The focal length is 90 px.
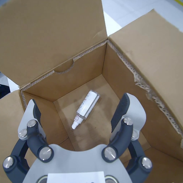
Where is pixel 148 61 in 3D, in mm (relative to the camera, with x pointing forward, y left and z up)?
(166, -106, 56)

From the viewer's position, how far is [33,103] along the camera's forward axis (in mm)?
100

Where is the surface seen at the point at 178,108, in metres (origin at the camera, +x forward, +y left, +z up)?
(0.145, -0.142, -0.029)

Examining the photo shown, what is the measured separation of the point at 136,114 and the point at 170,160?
0.222 m

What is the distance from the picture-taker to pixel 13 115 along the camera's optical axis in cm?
15.7

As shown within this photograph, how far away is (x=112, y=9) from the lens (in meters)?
1.237

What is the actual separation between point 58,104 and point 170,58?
326 mm

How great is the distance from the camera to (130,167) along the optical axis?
0.221 feet

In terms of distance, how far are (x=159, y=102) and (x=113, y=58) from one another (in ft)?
0.408

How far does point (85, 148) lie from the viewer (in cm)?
27.6

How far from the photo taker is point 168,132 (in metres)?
0.173

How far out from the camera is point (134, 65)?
16.9cm

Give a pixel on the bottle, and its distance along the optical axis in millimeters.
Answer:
[86, 107], 270 millimeters

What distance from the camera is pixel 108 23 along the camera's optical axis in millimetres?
409

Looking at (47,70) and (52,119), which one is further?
(52,119)

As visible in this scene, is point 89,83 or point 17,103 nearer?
point 17,103

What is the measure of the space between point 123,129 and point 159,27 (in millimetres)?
226

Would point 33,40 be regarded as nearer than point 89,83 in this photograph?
Yes
